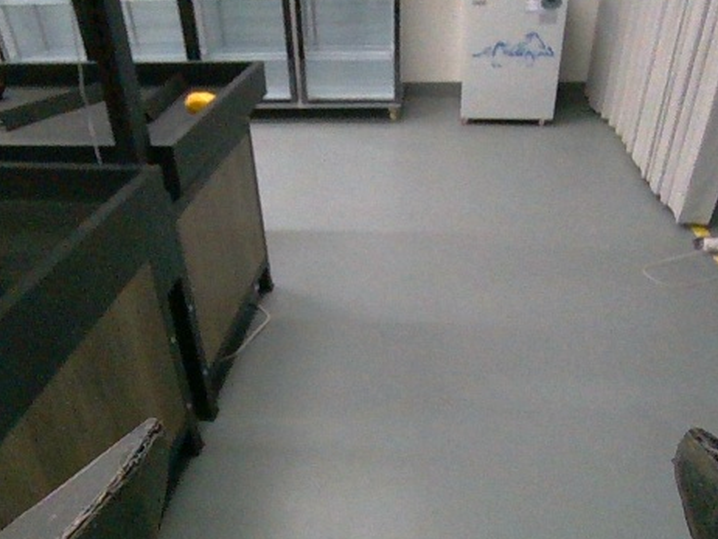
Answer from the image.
point (684,497) z distance from camera (m) = 0.10
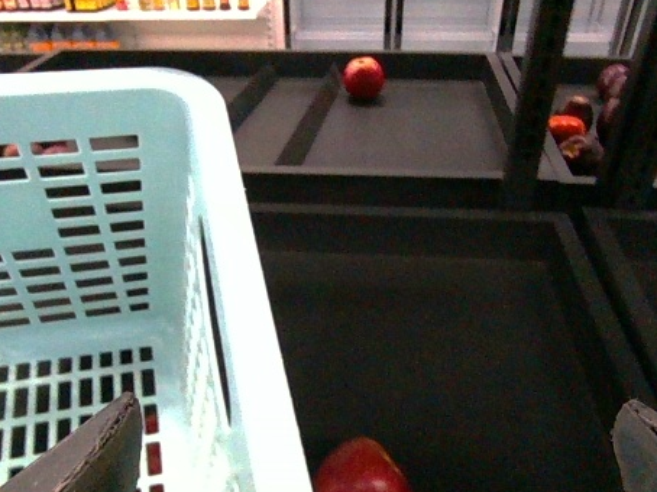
point (19,88) z distance from camera (m) = 0.29
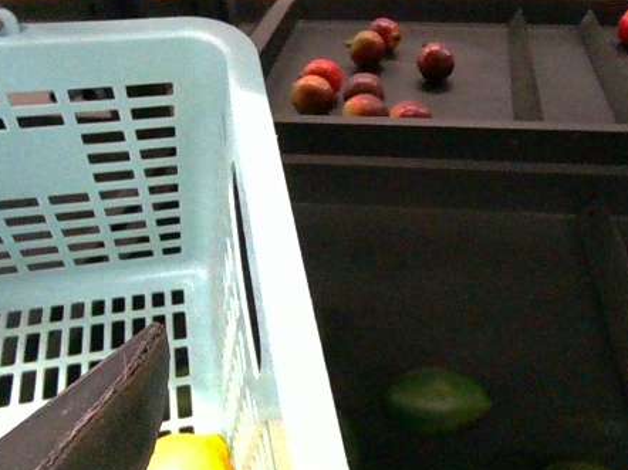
point (152,426) z distance from camera (m) = 0.10
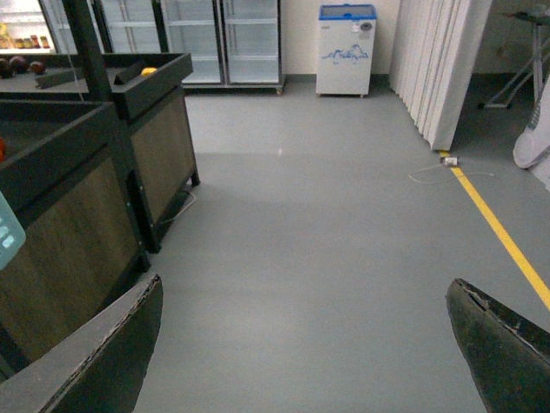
point (95,379) z distance from camera (m) = 0.07
